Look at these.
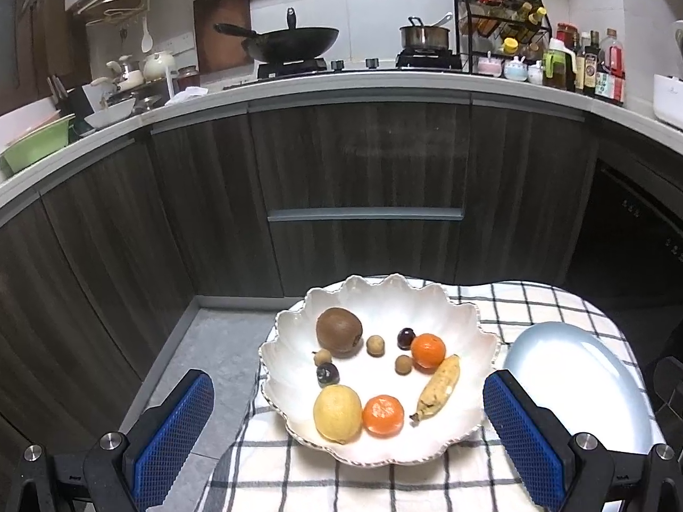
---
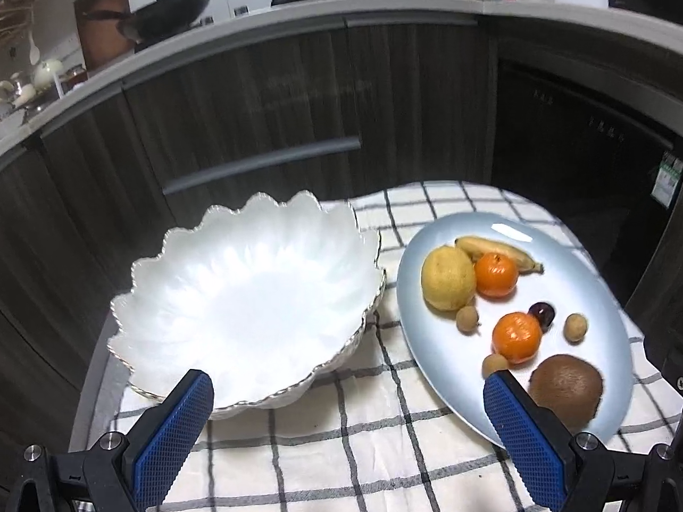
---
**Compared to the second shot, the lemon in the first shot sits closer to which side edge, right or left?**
left

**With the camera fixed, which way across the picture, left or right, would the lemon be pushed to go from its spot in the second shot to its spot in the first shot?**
left

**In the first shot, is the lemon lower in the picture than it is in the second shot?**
yes

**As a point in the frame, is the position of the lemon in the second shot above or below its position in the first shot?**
above

